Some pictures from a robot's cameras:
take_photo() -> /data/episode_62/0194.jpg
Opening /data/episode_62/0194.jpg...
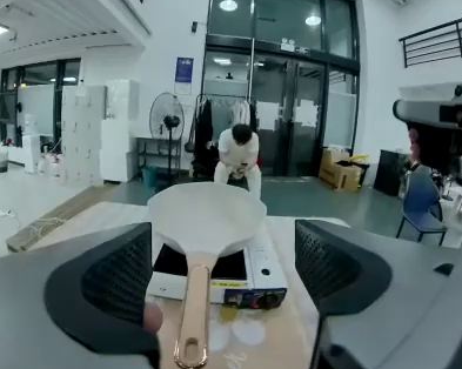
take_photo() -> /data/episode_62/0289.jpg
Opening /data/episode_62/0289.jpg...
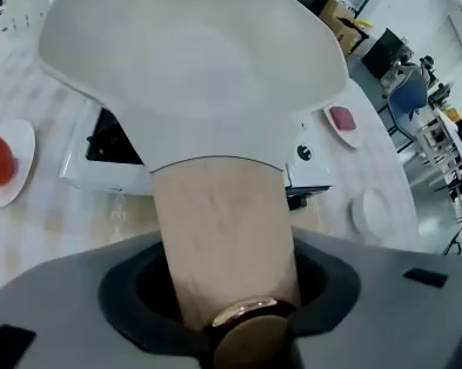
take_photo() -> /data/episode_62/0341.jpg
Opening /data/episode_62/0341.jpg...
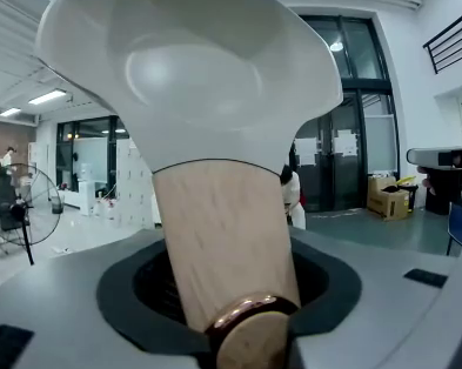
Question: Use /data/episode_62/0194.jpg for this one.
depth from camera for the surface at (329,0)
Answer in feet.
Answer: 8.5

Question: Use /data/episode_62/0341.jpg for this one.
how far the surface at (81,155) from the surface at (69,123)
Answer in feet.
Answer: 4.4

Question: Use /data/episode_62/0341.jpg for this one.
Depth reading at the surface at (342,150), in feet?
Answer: 11.5

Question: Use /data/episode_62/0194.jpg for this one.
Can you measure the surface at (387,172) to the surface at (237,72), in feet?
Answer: 12.3

